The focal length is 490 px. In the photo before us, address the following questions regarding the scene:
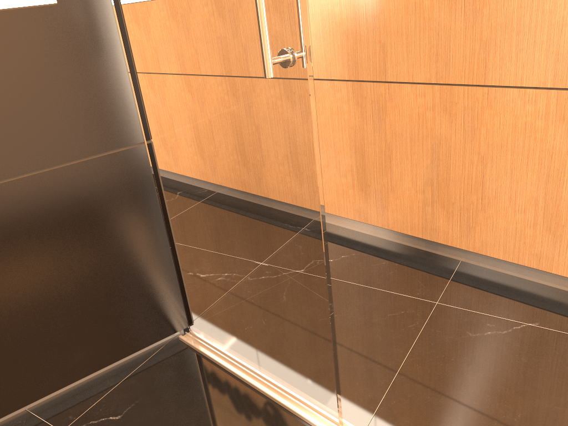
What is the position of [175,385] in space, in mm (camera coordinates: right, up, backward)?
(-441, -703, -2001)

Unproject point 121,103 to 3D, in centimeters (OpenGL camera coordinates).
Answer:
(-60, 40, -181)

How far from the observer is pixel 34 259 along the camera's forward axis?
1.78 metres

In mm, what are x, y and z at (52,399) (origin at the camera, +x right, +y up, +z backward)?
(-942, -761, -2007)

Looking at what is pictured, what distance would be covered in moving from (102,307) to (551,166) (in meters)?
1.95

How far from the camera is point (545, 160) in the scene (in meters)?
2.07

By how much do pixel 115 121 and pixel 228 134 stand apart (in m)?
0.55

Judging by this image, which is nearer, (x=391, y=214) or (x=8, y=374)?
(x=8, y=374)

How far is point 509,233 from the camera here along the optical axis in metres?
2.31

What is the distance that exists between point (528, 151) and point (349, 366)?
119 cm

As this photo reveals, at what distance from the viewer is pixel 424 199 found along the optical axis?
256 centimetres

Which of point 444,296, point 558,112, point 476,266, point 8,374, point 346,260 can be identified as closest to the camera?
point 8,374

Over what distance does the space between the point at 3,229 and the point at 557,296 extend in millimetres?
2305

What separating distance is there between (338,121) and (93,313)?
1616 mm

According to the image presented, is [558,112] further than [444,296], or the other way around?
[444,296]

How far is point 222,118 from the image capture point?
1510 millimetres

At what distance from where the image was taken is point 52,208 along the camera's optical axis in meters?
1.77

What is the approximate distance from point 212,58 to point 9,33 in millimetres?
674

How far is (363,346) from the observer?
209 cm

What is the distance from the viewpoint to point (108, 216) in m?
1.90

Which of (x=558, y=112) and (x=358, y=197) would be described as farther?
(x=358, y=197)

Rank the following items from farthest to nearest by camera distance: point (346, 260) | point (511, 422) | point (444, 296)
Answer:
point (346, 260), point (444, 296), point (511, 422)

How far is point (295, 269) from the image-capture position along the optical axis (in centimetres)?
154
